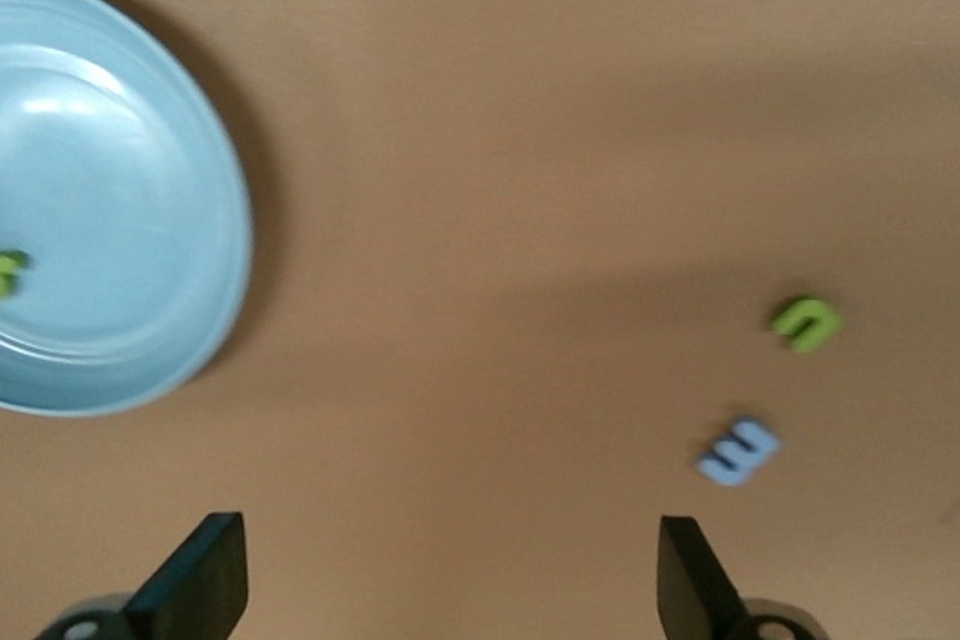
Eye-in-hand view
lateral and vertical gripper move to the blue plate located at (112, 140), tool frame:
16.2 centimeters left; 11.6 centimeters up
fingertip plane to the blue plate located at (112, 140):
15.9 centimeters
